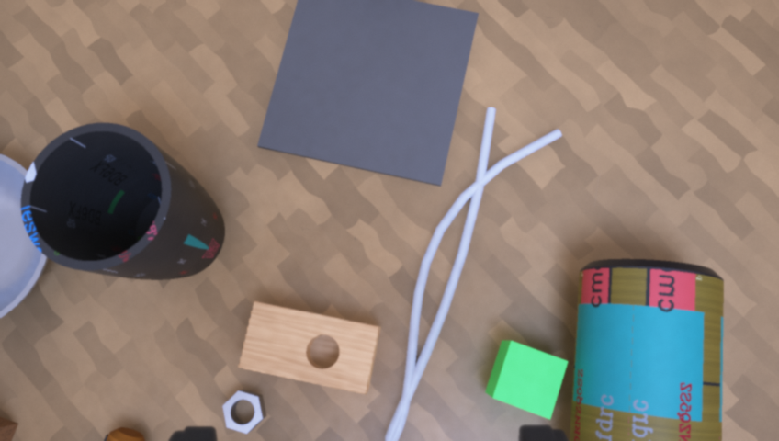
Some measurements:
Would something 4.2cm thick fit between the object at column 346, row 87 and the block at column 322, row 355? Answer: yes
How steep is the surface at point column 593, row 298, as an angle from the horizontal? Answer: 67 degrees
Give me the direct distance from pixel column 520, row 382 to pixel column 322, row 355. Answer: 10.4cm
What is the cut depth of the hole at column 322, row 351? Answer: 1.4cm
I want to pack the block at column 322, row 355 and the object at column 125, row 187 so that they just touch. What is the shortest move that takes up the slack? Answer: 3.4cm
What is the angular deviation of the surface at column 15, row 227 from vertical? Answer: 90 degrees
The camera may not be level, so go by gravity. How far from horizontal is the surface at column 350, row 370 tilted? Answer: 0 degrees
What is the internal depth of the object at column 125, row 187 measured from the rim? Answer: 8.9cm
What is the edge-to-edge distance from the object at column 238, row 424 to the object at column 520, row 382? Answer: 11.8cm
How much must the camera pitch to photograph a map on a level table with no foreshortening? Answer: 11 degrees
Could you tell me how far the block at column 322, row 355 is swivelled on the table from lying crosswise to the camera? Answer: 11 degrees
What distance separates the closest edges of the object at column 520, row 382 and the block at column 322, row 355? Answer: 6.2cm
